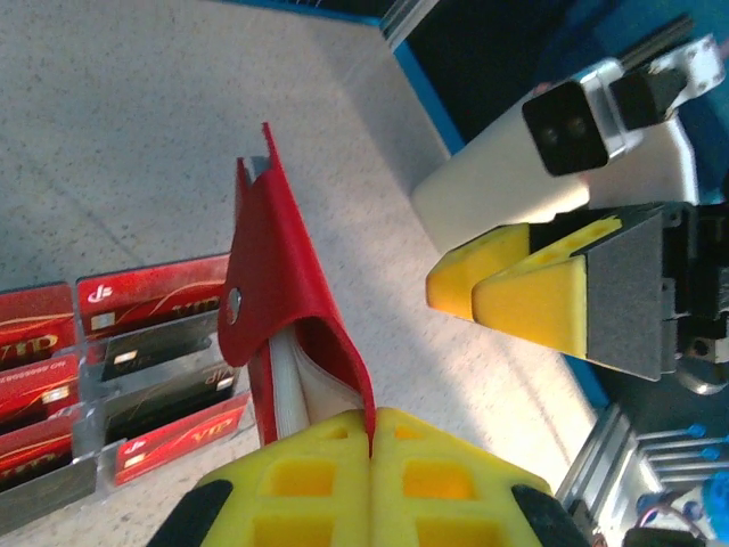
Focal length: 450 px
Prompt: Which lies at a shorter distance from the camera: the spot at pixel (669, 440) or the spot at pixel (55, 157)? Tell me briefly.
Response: The spot at pixel (55, 157) is closer to the camera.

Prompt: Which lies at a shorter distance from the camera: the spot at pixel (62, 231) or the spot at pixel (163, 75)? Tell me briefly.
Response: The spot at pixel (62, 231) is closer to the camera.

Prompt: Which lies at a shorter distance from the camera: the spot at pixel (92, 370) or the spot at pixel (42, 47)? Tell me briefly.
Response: The spot at pixel (92, 370) is closer to the camera.

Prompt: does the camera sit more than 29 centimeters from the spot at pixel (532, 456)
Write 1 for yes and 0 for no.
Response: 1

